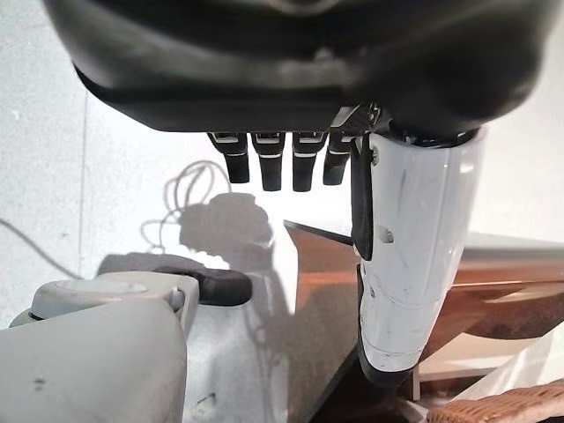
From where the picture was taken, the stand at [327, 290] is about 56.2 cm away.
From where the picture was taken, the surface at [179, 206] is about 51.8 cm away.
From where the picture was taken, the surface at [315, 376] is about 53.2 cm away.
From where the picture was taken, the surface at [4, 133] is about 47.1 cm away.
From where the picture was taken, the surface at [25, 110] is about 48.3 cm away.
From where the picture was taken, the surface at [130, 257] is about 48.7 cm away.
